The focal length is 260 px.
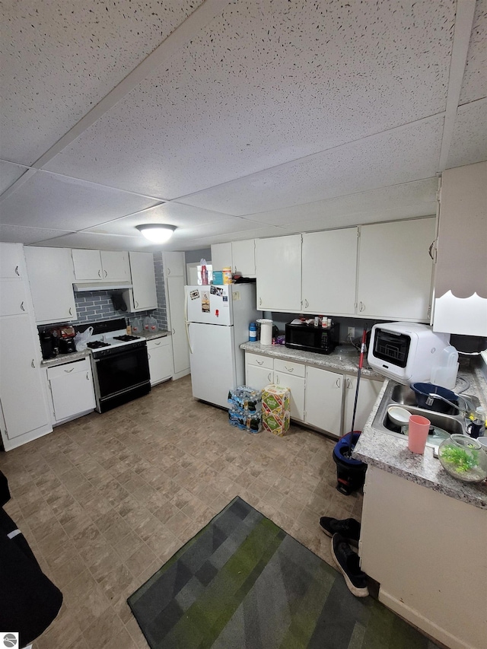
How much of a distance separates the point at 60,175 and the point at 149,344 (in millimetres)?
3140

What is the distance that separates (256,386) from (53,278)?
282 centimetres

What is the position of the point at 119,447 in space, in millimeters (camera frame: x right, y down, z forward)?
(-1336, 1324, 2764)

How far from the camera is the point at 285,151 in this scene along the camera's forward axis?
940 millimetres

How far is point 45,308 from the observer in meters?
3.12

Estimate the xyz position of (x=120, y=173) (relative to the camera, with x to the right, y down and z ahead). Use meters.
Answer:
(-0.52, -0.64, 1.08)

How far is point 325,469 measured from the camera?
2348 millimetres

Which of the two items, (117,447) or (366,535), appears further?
(117,447)

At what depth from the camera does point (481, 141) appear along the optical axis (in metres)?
0.95

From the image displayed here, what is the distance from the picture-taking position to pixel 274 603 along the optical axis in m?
1.43

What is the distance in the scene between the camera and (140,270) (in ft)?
13.3

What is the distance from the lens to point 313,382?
2725 mm

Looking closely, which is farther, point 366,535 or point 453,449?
point 366,535

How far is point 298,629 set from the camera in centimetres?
133

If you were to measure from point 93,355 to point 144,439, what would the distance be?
1.29 meters

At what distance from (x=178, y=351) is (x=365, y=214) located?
3.46 meters

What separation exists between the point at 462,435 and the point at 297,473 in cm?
149

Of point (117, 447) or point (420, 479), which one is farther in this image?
point (117, 447)

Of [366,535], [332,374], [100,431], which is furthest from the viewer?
[100,431]

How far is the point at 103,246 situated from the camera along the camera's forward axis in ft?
10.7

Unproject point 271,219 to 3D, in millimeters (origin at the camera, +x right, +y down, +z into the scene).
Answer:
(227, -857, 2100)

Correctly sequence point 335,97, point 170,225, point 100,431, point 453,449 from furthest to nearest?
point 100,431, point 170,225, point 453,449, point 335,97

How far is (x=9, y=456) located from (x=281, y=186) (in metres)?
3.61
